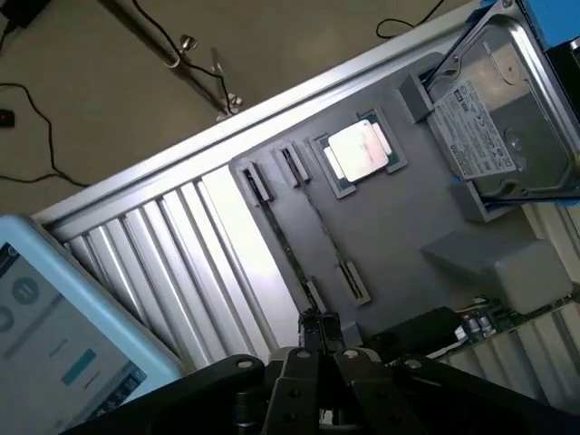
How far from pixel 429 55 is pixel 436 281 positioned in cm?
19.1

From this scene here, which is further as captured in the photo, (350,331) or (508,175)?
(350,331)

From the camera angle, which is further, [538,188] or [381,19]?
[381,19]

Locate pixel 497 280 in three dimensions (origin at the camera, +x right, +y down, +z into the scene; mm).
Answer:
(101, 28, 171)

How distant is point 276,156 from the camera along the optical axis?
31.1 cm

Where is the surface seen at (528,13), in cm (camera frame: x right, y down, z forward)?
(10.2, -8.9, 15.0)

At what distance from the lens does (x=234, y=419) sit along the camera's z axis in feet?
0.324

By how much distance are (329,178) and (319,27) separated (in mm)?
1027

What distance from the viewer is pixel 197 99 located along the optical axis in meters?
1.168

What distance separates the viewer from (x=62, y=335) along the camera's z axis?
0.983 ft

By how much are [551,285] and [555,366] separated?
0.663 ft

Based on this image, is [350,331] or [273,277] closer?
[350,331]

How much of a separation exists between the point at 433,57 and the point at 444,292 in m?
0.199

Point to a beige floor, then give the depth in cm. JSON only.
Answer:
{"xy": [91, 91], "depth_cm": 118.8}

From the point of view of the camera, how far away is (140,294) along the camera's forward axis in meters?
0.332

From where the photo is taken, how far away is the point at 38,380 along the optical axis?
30.5 centimetres

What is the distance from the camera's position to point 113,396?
0.299 metres

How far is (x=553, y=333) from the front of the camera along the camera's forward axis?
0.305m
